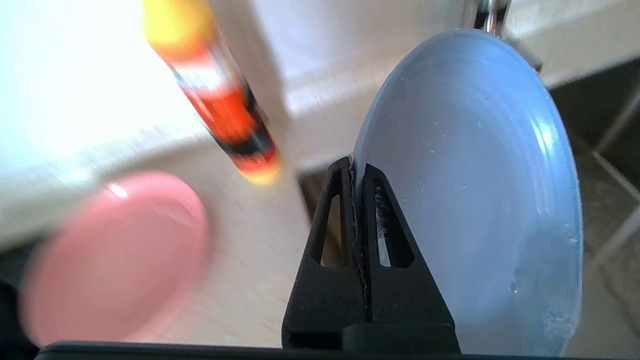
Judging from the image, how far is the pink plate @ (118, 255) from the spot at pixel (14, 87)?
My estimate is 21.7 centimetres.

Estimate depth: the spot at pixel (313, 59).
Somewhere near 42.4 centimetres.

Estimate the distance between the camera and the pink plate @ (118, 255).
It's 37.5 centimetres away.

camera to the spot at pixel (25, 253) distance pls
41.5 centimetres, roughly.

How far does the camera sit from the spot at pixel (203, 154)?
The depth is 45.1 centimetres.

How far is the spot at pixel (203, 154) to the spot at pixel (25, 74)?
About 20.3 centimetres apart.

